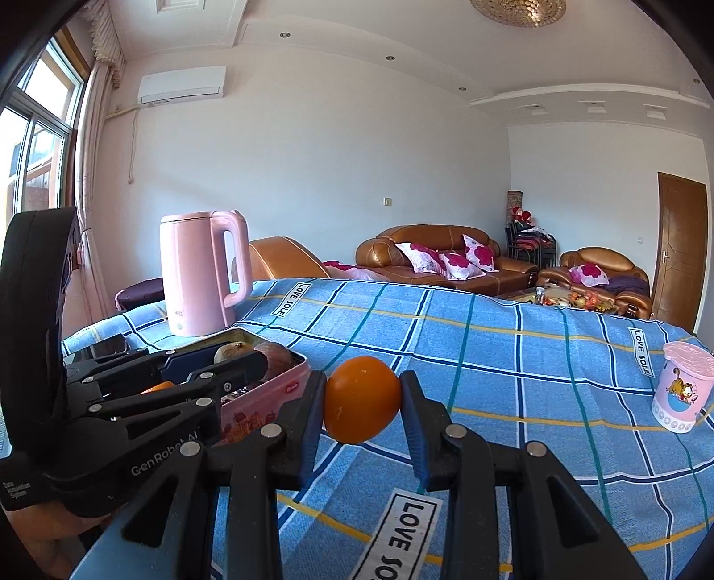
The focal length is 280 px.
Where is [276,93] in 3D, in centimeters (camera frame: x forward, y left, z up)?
(186.5, 77.2, 197.2)

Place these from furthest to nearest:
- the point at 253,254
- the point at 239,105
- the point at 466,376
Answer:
1. the point at 239,105
2. the point at 253,254
3. the point at 466,376

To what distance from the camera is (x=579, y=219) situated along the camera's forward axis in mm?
2836

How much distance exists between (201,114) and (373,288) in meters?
2.408

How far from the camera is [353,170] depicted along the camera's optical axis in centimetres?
247.2

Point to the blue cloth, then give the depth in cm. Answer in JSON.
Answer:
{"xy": [513, 357], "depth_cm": 31.4}

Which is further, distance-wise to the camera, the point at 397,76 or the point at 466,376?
the point at 397,76

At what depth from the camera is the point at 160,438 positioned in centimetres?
6.7

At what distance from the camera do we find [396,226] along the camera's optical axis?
9.448 ft

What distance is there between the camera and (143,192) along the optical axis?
157.2 cm

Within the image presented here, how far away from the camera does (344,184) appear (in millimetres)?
2471

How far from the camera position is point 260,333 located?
425 millimetres

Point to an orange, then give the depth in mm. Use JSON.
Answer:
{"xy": [362, 405], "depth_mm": 102}

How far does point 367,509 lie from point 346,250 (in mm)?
2622

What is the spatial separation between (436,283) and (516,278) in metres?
1.210

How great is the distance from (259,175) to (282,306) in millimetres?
2079

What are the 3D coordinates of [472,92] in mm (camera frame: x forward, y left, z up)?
(2641, -1532, 2922)

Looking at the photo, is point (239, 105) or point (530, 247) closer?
point (239, 105)

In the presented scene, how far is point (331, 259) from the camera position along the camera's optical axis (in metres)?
2.614
